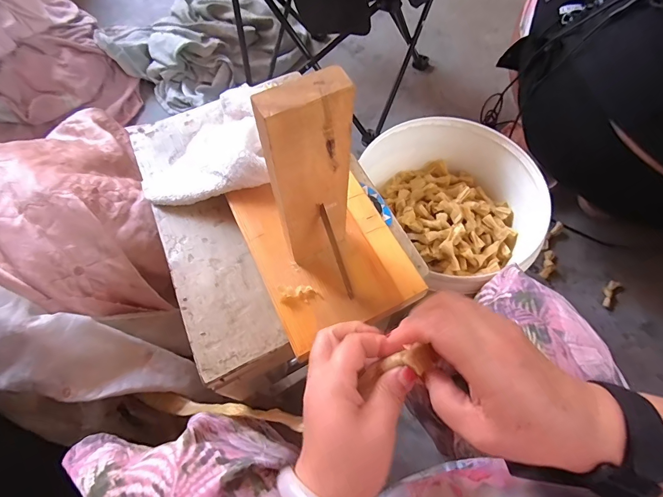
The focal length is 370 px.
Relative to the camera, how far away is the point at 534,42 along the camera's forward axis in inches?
28.89

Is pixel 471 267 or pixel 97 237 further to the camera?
pixel 471 267

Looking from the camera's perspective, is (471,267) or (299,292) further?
(471,267)

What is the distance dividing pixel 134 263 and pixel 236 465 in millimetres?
318

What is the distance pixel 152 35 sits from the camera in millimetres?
1121

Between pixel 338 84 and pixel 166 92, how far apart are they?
3.528 feet

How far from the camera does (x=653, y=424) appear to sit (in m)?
0.220

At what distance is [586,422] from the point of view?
0.220m

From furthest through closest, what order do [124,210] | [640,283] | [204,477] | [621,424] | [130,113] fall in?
[130,113] → [640,283] → [124,210] → [204,477] → [621,424]

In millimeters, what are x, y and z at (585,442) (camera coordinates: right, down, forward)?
(146, 112, 216)

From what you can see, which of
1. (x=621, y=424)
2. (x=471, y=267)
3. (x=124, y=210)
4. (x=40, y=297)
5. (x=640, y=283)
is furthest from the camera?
(x=640, y=283)

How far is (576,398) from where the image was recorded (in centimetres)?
23.0

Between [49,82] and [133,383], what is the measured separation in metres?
0.916

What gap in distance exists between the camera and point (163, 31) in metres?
1.098

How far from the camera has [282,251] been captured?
38.2 cm

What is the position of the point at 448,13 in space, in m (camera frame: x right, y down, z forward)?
(0.371, -0.744, 1.185)

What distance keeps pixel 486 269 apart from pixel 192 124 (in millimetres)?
484

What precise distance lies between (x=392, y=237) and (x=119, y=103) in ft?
3.367

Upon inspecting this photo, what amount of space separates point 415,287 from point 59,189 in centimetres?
47.6

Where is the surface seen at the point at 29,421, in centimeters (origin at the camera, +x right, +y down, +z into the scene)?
(-43.8, 25.2, 54.3)

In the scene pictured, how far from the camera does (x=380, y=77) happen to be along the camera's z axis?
119.3cm

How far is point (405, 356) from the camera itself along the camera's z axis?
270 millimetres

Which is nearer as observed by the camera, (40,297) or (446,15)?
(40,297)
